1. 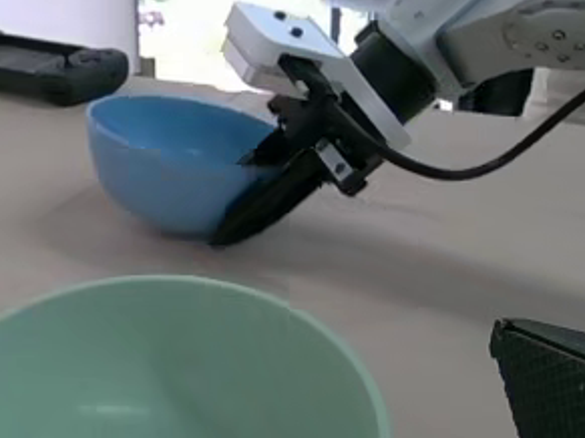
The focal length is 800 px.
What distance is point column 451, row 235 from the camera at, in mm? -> 491mm
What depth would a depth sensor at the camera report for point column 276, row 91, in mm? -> 427mm
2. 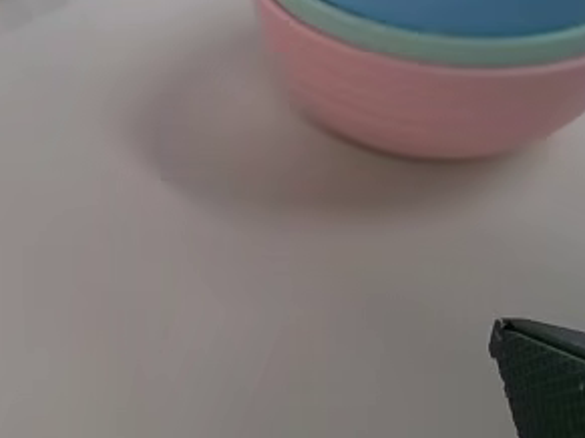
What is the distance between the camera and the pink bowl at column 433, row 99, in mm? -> 252mm
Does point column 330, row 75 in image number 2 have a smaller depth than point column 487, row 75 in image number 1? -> yes
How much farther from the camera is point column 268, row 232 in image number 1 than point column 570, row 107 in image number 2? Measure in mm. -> 225mm
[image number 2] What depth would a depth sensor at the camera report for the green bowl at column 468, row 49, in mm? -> 238mm
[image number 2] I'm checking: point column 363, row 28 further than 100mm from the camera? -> yes
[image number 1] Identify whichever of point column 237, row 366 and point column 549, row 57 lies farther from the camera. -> point column 549, row 57
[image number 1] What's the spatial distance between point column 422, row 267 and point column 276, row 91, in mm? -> 125mm
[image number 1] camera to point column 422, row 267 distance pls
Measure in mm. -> 450mm
